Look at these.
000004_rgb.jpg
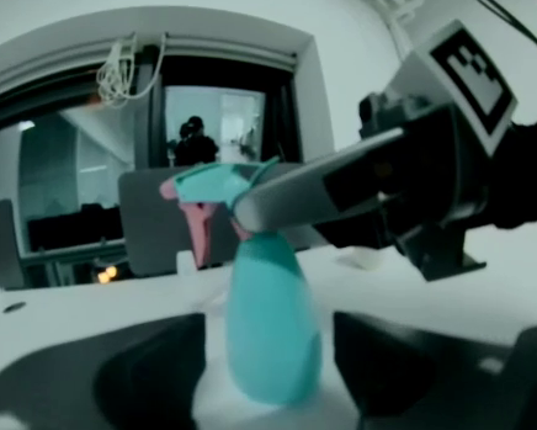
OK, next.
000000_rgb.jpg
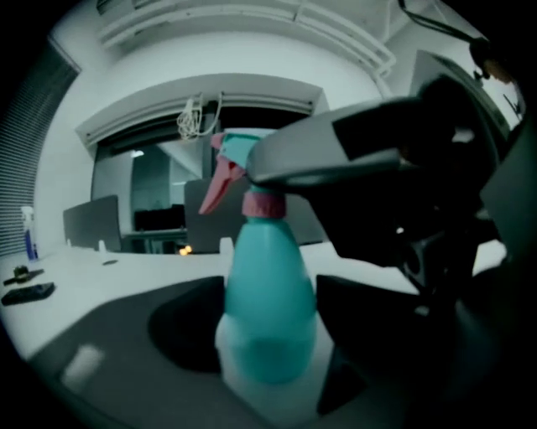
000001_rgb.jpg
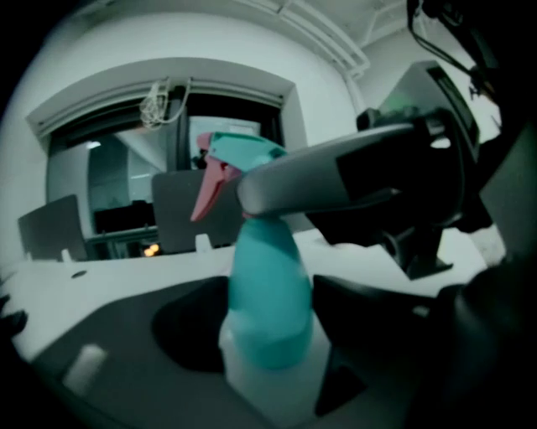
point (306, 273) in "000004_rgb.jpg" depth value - 0.363 m
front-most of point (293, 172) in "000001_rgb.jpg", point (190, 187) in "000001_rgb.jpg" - Point (293, 172) in "000001_rgb.jpg"
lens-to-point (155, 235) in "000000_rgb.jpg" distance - 1.103 m
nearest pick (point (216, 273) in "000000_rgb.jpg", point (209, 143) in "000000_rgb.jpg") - Point (216, 273) in "000000_rgb.jpg"
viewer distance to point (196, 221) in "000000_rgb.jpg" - 0.369 m
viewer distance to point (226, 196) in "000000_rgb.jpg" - 0.380 m
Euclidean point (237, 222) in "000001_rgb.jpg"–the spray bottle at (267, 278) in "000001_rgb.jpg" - 0.353 m
